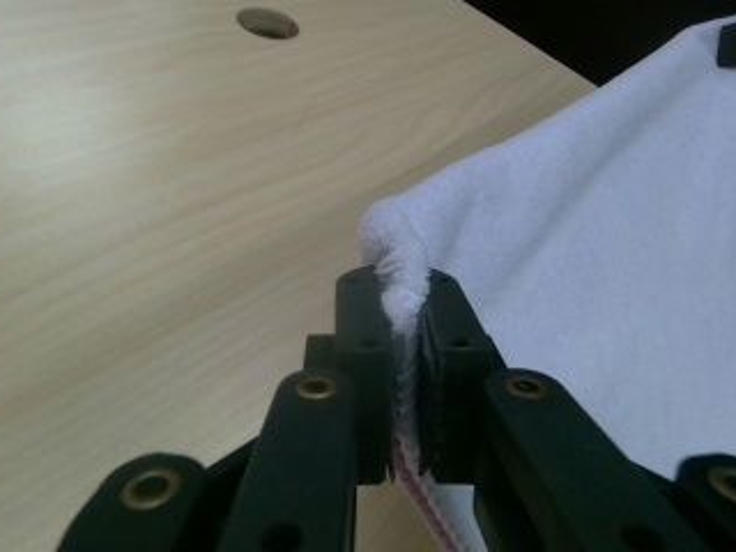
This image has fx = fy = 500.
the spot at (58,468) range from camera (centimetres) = 15.9
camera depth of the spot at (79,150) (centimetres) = 24.7
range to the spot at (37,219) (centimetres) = 21.4
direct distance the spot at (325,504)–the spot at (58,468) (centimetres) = 15.1
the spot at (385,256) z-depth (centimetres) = 11.6
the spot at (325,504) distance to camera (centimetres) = 5.1
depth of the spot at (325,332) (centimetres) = 22.2
